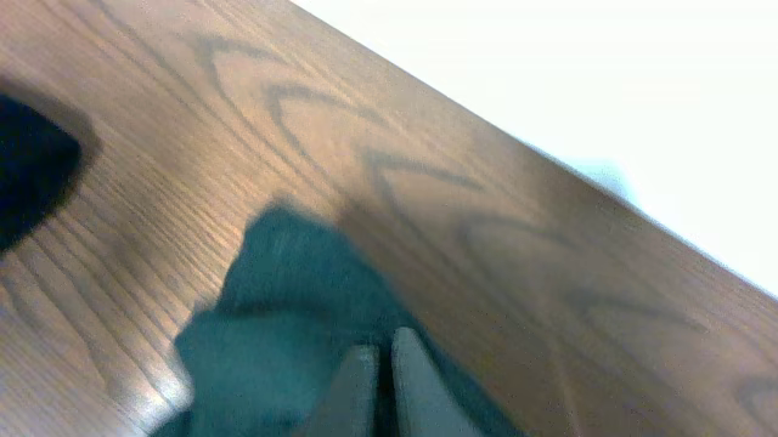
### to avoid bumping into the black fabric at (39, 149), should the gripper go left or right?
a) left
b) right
b

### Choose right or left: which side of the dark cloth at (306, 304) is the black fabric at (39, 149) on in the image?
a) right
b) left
b

